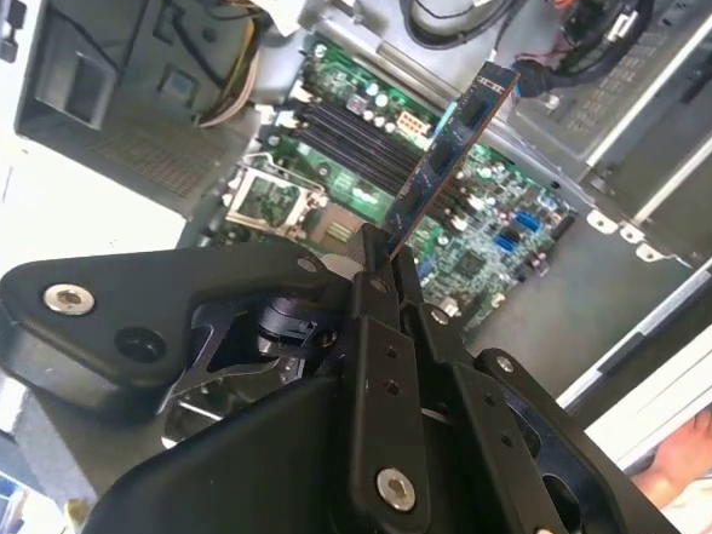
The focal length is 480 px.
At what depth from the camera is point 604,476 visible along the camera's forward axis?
8.8cm

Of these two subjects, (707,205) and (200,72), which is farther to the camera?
(200,72)

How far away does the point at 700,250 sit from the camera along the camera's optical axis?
250 mm

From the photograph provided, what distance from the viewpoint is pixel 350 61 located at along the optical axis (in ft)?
1.087

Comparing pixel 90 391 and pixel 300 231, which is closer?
pixel 90 391

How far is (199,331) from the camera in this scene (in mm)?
89

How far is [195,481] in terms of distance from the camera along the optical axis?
0.192 feet

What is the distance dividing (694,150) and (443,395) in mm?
209

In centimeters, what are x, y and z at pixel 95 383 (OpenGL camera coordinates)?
(-3.5, -1.6, -6.4)

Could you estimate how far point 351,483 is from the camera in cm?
6.0

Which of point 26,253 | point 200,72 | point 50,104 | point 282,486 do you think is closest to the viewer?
point 282,486

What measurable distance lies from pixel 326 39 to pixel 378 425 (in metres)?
0.316

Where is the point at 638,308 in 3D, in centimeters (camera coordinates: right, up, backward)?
(17.4, -2.5, -28.9)

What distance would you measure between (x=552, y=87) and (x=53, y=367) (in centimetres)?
30.0

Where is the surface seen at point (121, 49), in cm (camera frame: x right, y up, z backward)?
(-16.1, 15.0, -33.0)

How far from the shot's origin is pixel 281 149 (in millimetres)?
362

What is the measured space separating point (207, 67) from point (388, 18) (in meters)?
0.132

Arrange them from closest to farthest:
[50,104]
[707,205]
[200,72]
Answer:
[50,104]
[707,205]
[200,72]

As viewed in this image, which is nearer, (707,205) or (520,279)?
(707,205)

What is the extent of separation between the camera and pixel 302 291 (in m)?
0.104

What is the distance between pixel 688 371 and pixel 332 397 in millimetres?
561

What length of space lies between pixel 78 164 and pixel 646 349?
0.306m

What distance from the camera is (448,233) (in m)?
0.393
